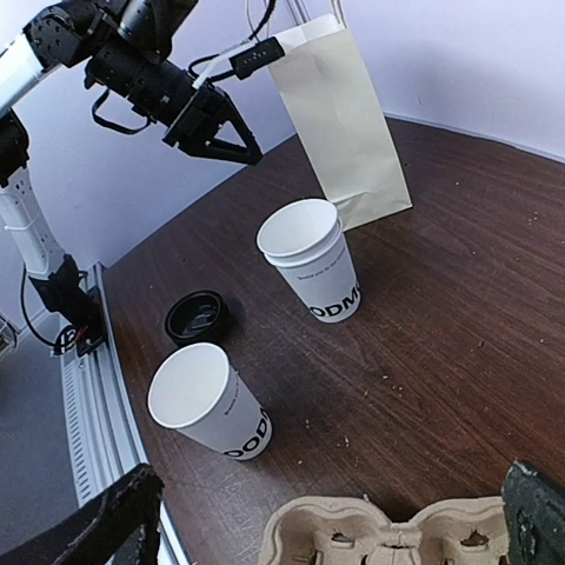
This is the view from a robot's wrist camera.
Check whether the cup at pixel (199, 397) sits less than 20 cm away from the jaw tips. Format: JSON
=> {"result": false}
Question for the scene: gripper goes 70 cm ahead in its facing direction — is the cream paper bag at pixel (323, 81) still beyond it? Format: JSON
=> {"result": false}
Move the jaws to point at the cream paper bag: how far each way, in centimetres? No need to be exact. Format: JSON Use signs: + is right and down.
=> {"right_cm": -1, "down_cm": -13}
